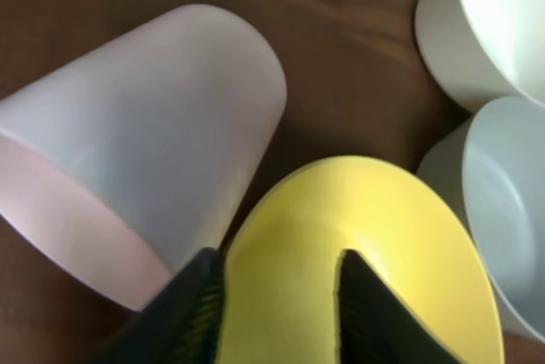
Question: Measured horizontally, which side edge of the photo is a longer distance from the white cup at 499,34: right or left?
Answer: left

Question: Would a small rightward shift of the gripper, as seen by the wrist camera, take it toward or away from the white cup at 499,34?
Answer: toward

